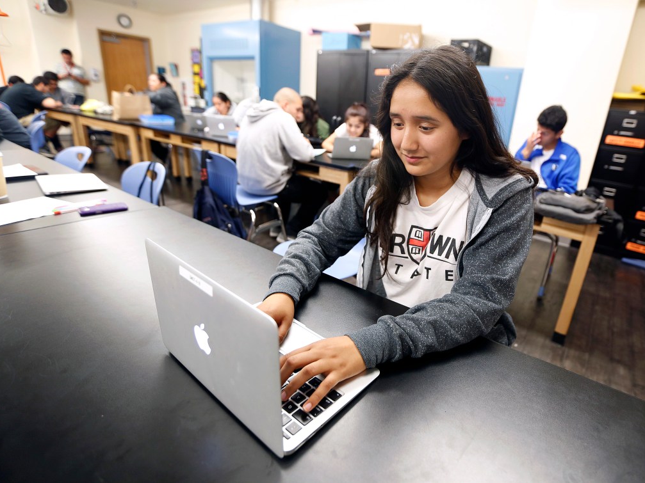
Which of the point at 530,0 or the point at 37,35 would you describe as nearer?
the point at 530,0

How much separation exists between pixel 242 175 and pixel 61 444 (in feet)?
7.78

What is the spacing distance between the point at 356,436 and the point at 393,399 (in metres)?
0.09

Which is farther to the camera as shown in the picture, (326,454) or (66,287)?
(66,287)

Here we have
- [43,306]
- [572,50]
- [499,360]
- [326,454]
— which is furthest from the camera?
[572,50]

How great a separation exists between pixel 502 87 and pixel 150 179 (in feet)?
11.0

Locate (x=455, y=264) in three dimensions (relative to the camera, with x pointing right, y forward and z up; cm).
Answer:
(33, 94, -6)

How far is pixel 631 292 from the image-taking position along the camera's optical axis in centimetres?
268

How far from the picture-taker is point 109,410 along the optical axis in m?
0.54

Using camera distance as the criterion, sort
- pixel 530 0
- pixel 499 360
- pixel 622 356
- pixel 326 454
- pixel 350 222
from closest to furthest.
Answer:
pixel 326 454, pixel 499 360, pixel 350 222, pixel 622 356, pixel 530 0

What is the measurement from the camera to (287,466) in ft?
1.50

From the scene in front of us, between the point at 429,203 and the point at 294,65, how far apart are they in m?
5.78

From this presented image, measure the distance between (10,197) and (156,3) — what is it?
7040 millimetres

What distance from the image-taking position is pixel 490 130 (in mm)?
846

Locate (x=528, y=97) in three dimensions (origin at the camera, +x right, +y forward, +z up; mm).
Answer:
(1892, 3464, 1321)

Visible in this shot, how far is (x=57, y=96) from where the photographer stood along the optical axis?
6115mm

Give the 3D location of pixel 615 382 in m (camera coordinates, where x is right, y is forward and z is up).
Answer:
(1.35, 1.74, -0.65)

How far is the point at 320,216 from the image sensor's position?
1.08 meters

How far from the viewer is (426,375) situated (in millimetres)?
625

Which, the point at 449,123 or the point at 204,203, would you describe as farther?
the point at 204,203

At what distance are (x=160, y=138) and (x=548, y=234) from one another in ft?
12.5

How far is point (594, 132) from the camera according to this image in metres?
3.20

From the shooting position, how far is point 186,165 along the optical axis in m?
4.93
